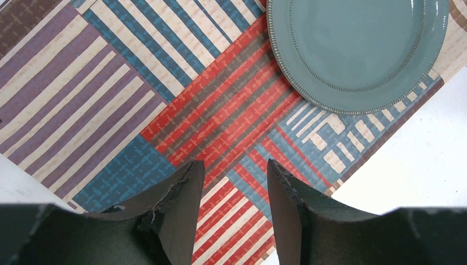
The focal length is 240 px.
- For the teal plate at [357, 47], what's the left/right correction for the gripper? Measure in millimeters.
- 140 mm to the right to line up with the teal plate at [357, 47].
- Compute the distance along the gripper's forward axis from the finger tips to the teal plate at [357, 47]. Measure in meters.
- 0.181 m ahead.
